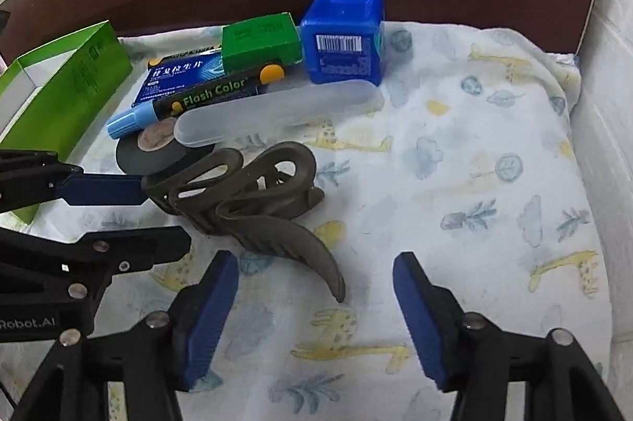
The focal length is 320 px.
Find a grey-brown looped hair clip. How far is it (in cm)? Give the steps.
Position in the image: (231, 204)
Opposite edges: (241, 243), (293, 142)
Apparent size = sqrt((293 - 241)^2 + (243 - 142)^2) = 114 px
True size ≈ 5.6 cm
Distance = focal length * true size / apparent size = 320 * 5.6 / 114 = 15.7 cm
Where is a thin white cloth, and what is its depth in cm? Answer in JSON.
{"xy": [315, 406], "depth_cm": 11.1}
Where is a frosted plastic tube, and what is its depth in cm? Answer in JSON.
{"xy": [228, 119], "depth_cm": 19.0}
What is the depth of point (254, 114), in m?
0.193
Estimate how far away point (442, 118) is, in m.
0.199
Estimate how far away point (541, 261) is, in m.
0.134
